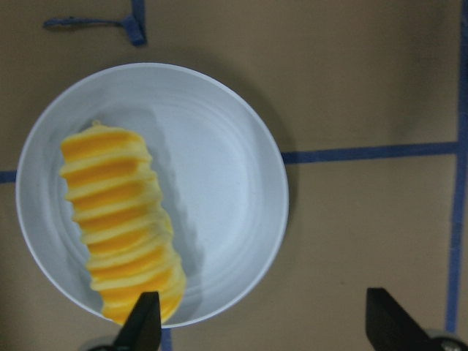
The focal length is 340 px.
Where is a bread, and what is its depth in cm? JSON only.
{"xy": [120, 223], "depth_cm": 22.9}
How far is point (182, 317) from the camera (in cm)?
26.8
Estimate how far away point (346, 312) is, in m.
0.290
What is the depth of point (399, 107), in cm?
26.1
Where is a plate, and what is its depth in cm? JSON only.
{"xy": [220, 183], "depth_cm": 27.2}
